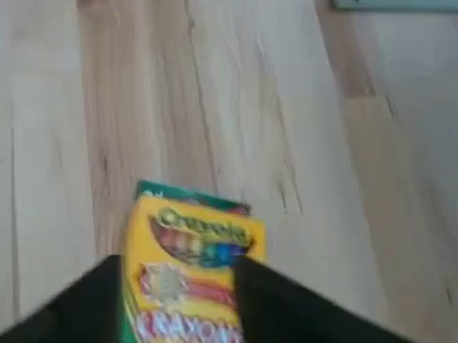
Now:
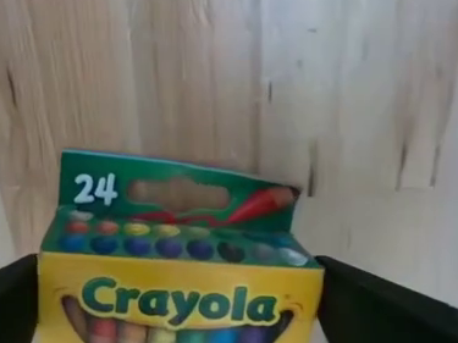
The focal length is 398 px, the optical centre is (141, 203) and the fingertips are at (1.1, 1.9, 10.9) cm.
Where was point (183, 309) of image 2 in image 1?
[206, 229]
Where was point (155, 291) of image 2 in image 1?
[193, 218]
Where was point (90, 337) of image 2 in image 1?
[161, 237]
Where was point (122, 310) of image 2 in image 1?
[177, 225]
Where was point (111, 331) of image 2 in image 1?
[171, 235]
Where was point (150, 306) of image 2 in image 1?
[190, 224]
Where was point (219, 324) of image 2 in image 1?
[222, 239]
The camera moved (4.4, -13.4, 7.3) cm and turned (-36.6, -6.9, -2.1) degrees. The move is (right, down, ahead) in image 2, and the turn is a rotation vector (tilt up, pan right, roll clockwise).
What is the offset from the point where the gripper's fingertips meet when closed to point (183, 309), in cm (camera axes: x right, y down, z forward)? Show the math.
Match in image 1: (206, 229)
Lens distortion: small
Without the rotation = (206, 229) rotated by (36.6, 6.9, 2.1) degrees = (280, -54)
Parallax in y = -54 - 309 = -363 px
Pixels from centre = -54 - 203 = -257 px
Depth = (focal length * move down - pixels from centre * move ahead) / parallax = (398 * (-13.4) - (-257) * 7.3) / (-363) = (-5333.2 - (-1876.1)) / (-363) = -3457.1 / (-363) = 9.5 cm
Right of the camera = (x - centre x) * depth / focal length = (183 - 141) * 9.5 / 398 = 1.0 cm
Down from the camera = (y - centre y) * depth / focal length = (309 - 203) * 9.5 / 398 = 2.5 cm
From the fingertips = (right, down, depth) - fingertips = (1.0, 2.5, 9.5) - (1.1, 1.9, 10.9) = (-0.1, 0.6, -1.4) cm
Would closing now pinch that exact spot? yes
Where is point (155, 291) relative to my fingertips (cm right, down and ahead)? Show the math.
Match in image 1: (193, 218)
Lens distortion: small
Without the rotation = (193, 218) rotated by (36.6, 6.9, 2.1) degrees = (266, -70)
Parallax in y = -70 - 291 = -361 px
Pixels from centre = -70 - 203 = -273 px
Depth = (focal length * move down - pixels from centre * move ahead) / parallax = (398 * (-13.4) - (-273) * 7.3) / (-361) = (-5333.2 - (-1992.9)) / (-361) = -3340.3 / (-361) = 9.3 cm
Right of the camera = (x - centre x) * depth / focal length = (155 - 141) * 9.3 / 398 = 0.3 cm
Down from the camera = (y - centre y) * depth / focal length = (291 - 203) * 9.3 / 398 = 2.1 cm
From the fingertips = (right, down, depth) - fingertips = (0.3, 2.1, 9.3) - (1.1, 1.9, 10.9) = (-0.8, 0.2, -1.6) cm
Would closing now pinch that exact spot? yes
